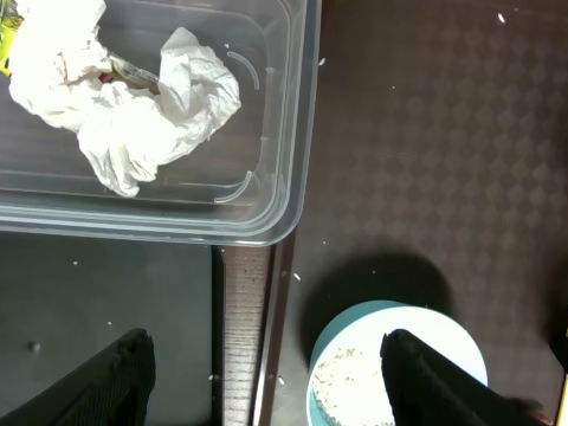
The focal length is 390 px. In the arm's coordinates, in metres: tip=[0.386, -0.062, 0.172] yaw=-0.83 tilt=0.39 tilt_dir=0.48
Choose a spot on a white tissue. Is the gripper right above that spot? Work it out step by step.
White tissue: pixel (139, 128)
Going straight down, the gripper lands at: (239, 240)
Gap right in the image: about -0.053 m
Gap up in the image: about 0.068 m
Image right, in the arm's axes = (cos(yaw), sin(yaw)) = (cos(-0.83), sin(-0.83)) = (0.675, -0.738)
Image up, in the arm's axes = (-sin(yaw), cos(yaw)) = (0.738, 0.675)
Move = gap right * image right + gap up * image up = -0.053 * (0.675, -0.738) + 0.068 * (0.738, 0.675) = (0.014, 0.085) m
Goal = tip + move = (0.386, -0.062) + (0.014, 0.085) = (0.400, 0.023) m
Length of the move = sqrt(0.014^2 + 0.085^2) = 0.086 m
Lined up (within 0.02 m)? 0.086 >= 0.02, so no
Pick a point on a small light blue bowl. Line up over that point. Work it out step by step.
Small light blue bowl: pixel (465, 355)
Going straight down, the gripper lands at: (239, 240)
Gap right in the image: about 0.147 m
Gap up in the image: about -0.071 m
Image right, in the arm's axes = (cos(yaw), sin(yaw)) = (cos(-0.83), sin(-0.83)) = (0.675, -0.738)
Image up, in the arm's axes = (-sin(yaw), cos(yaw)) = (0.738, 0.675)
Move = gap right * image right + gap up * image up = 0.147 * (0.675, -0.738) + (-0.071) * (0.738, 0.675) = (0.047, -0.156) m
Goal = tip + move = (0.386, -0.062) + (0.047, -0.156) = (0.433, -0.218) m
Length of the move = sqrt(0.047^2 + (-0.156)^2) = 0.163 m
Already lined up (within 0.02 m)? 0.163 >= 0.02, so no
